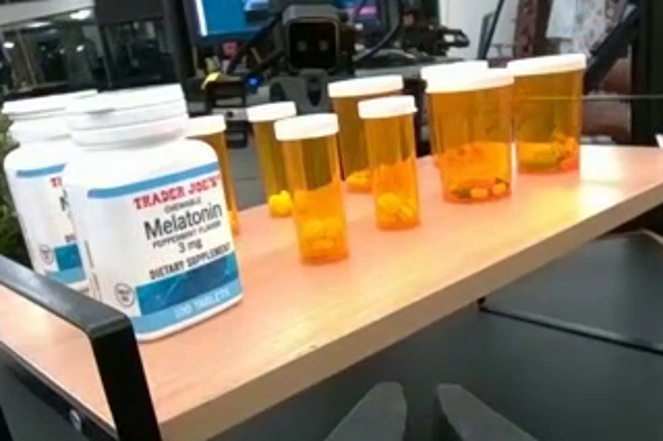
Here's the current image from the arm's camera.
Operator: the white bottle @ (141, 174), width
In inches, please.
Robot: Approx. 2.0in.
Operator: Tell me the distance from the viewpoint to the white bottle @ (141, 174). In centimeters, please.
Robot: Approx. 22.0cm.
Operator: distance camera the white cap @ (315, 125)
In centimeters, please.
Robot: Approx. 27.7cm.
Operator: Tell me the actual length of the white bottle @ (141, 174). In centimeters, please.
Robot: Approx. 8.3cm.
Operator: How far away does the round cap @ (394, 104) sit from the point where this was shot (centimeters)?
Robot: Approx. 31.4cm.
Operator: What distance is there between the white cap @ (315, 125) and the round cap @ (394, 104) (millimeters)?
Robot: Approx. 54mm.
